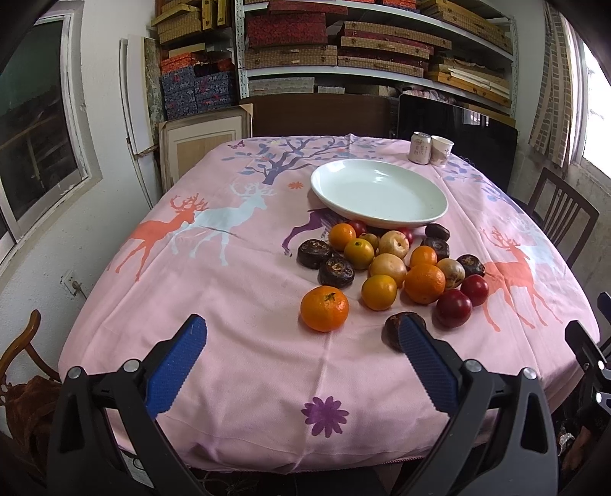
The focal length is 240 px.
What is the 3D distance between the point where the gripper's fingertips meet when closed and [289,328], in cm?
10.0

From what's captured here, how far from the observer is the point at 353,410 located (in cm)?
14.5

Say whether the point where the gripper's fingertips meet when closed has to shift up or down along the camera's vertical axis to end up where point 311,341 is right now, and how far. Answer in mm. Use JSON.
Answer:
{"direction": "down", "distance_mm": 50}

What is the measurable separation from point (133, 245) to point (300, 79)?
52.33 inches

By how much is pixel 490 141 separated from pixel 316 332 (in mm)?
1682

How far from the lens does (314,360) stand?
19.1cm

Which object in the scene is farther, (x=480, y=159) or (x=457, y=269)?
(x=480, y=159)

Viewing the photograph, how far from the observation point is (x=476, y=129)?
40.46 inches

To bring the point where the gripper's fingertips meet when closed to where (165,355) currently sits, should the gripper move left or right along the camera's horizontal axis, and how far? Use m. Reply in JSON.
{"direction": "left", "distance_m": 0.051}

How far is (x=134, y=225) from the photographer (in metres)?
1.207

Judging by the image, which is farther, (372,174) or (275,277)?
(372,174)

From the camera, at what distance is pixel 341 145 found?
0.683 metres

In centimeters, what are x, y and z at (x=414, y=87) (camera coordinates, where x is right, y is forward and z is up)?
(71.5, 109.2, 104.1)

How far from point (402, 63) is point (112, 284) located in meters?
1.623

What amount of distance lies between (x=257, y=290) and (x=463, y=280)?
0.810 feet

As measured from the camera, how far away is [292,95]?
1152mm

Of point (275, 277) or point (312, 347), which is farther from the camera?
point (275, 277)

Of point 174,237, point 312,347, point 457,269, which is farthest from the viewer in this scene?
point 174,237

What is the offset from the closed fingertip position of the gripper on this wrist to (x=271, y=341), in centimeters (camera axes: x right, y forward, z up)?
(-2.9, 7.8, -5.0)

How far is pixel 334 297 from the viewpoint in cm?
21.0

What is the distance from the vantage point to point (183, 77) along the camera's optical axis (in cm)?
109.7

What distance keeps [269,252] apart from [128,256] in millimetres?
229

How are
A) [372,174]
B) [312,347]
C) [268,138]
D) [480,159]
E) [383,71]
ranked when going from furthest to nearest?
[480,159] → [383,71] → [268,138] → [372,174] → [312,347]

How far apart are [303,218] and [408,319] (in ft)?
0.950

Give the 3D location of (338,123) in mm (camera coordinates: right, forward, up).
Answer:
(214, 1227, 756)

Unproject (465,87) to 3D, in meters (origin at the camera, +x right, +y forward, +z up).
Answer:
(1.020, 0.921, 1.026)

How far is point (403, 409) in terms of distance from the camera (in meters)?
0.141
